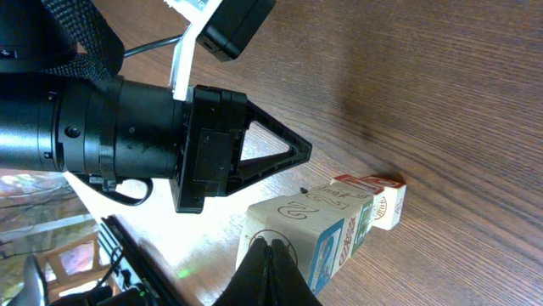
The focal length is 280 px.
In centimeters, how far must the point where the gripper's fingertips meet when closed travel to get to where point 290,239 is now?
1.0

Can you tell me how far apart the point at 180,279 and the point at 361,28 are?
1.332 feet

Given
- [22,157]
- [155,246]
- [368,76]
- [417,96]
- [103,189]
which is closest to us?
[22,157]

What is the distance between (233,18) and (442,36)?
14.5 centimetres

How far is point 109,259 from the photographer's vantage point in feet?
1.668

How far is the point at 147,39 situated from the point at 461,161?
43.0cm

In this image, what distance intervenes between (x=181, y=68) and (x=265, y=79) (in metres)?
0.150

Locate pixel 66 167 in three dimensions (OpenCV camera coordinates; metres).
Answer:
(-0.103, 0.007, 0.138)

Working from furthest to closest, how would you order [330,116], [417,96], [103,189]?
[330,116]
[417,96]
[103,189]

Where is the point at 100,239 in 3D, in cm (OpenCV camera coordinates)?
(-33.0, 17.0, 53.4)

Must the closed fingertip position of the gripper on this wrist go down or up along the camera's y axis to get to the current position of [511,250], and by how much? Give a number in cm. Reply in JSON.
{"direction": "down", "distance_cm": 2.8}

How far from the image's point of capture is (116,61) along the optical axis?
0.441ft

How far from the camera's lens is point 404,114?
207 millimetres

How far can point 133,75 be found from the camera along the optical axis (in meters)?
0.449

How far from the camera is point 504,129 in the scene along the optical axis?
17.2cm

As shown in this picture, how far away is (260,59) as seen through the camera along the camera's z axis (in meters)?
0.287

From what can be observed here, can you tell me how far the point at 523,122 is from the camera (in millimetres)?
166

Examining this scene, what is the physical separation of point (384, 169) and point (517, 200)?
0.266ft

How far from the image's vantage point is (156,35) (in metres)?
0.399

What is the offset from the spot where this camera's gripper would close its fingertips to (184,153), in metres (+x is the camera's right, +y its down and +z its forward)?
(-0.041, -0.034, 0.038)

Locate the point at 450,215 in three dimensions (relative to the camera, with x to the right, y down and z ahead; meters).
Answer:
(0.129, 0.045, 0.193)

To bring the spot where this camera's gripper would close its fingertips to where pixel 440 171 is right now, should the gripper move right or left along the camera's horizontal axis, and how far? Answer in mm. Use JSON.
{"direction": "right", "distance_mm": 123}

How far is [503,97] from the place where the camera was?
17.1 cm

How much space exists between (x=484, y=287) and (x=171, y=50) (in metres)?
0.414

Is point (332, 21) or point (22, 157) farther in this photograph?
point (332, 21)

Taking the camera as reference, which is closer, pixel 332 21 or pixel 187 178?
pixel 187 178

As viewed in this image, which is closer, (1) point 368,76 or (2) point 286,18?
(1) point 368,76
